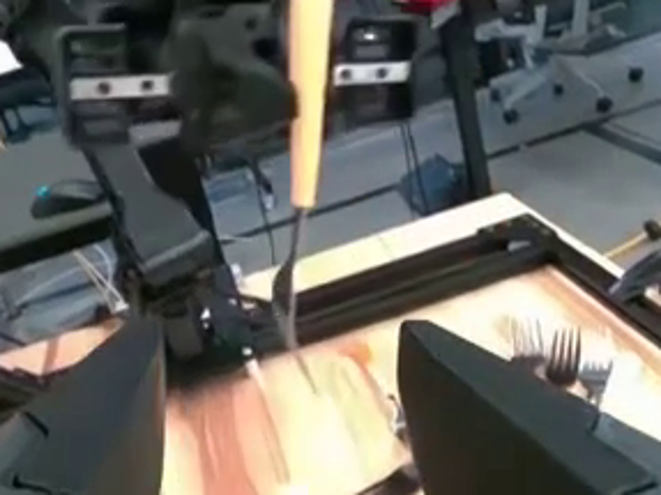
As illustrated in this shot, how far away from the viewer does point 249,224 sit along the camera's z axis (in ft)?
10.297

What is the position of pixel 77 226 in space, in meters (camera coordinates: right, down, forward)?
(-0.366, -0.030, 1.040)

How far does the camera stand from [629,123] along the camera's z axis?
3315 millimetres

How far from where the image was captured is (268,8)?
37.6cm

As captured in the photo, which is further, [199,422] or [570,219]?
[570,219]

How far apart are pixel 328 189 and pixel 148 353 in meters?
3.275

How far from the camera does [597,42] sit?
12.180ft

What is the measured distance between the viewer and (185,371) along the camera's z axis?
71.8 centimetres

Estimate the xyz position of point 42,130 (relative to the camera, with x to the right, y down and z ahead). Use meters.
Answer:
(-1.298, -0.530, 3.211)

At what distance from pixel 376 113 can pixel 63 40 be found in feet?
0.550

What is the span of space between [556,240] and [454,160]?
2.461 meters

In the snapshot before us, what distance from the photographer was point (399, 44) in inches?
15.59

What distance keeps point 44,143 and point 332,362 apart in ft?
3.367

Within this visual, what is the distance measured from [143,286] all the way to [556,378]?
36.0 cm

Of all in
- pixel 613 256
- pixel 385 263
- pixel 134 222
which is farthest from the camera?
pixel 613 256

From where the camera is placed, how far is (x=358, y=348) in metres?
0.712

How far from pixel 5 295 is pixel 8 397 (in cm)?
211.3

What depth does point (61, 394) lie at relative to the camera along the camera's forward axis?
7.5 cm

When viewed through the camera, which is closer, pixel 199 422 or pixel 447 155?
pixel 199 422

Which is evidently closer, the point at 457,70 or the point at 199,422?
the point at 199,422

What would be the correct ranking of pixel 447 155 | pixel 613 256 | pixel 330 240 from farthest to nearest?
pixel 447 155, pixel 330 240, pixel 613 256

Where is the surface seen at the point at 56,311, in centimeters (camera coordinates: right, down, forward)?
(-101.6, 24.0, 266.8)

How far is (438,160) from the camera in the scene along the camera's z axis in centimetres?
322.1
